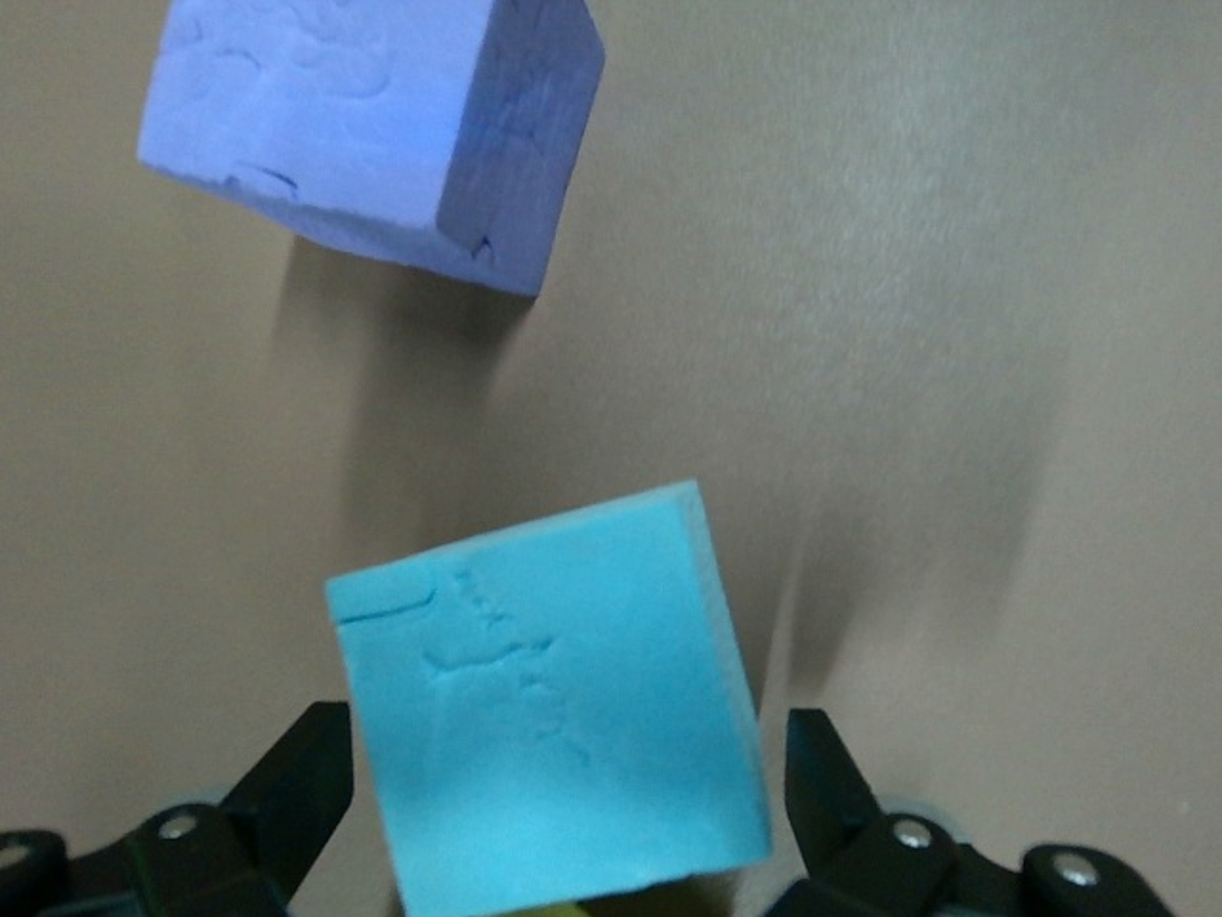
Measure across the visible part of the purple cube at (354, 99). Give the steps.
Actual span ≈ 8.2 cm
Edge pixels: (159, 51), (578, 154)
Span in pixels = √((578 - 159)² + (154 - 51)²) = 431 px
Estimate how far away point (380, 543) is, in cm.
18.5
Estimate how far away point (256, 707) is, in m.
0.19
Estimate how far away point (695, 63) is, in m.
0.17
